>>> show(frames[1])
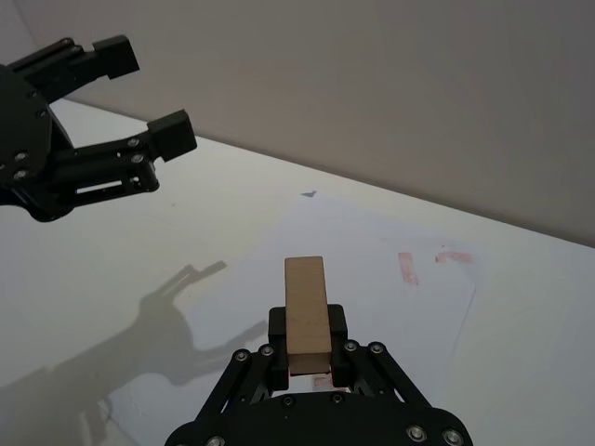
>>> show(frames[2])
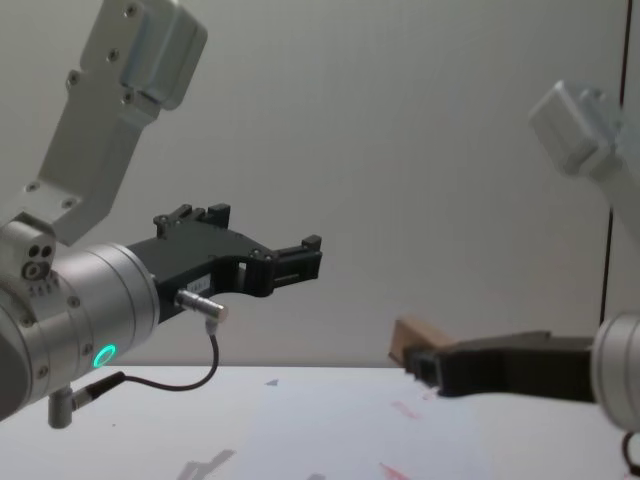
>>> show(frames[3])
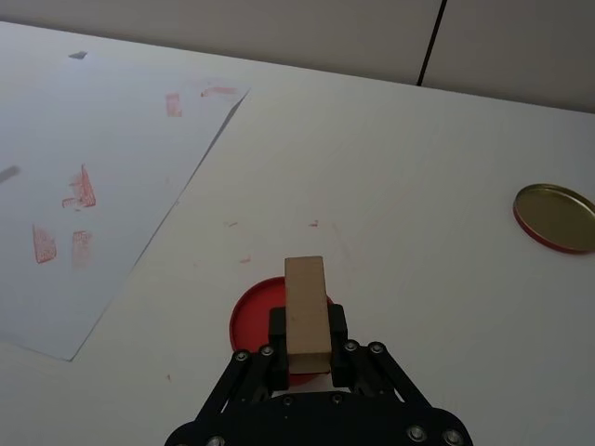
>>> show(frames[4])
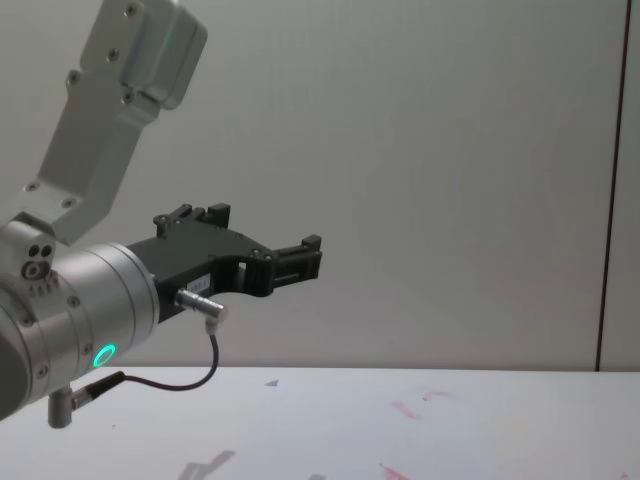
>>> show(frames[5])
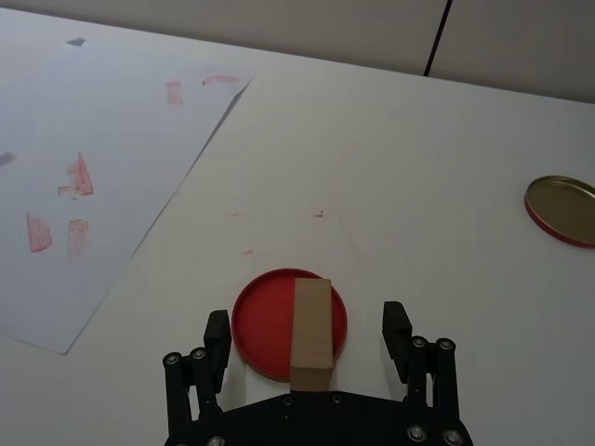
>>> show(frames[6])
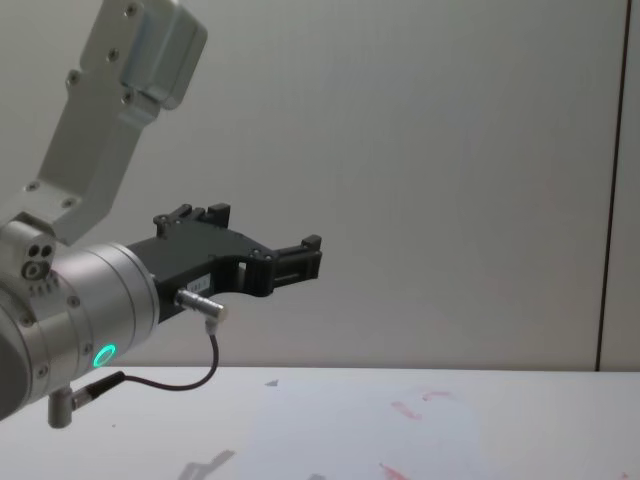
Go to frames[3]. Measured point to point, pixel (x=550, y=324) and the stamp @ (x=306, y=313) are 17 centimetres apart.
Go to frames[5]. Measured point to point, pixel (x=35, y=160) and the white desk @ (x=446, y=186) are 32 centimetres apart.
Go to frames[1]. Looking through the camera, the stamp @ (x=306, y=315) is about 16 centimetres away.
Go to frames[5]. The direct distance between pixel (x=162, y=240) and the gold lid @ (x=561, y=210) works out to 29 centimetres.
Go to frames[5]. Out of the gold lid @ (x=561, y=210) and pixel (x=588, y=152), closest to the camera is the gold lid @ (x=561, y=210).
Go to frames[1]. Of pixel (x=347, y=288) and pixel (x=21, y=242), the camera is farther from pixel (x=21, y=242).
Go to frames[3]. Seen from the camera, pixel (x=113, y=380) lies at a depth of 20 centimetres.
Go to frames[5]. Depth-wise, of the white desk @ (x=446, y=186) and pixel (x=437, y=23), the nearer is the white desk @ (x=446, y=186).
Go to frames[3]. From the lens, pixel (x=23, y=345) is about 21 centimetres away.
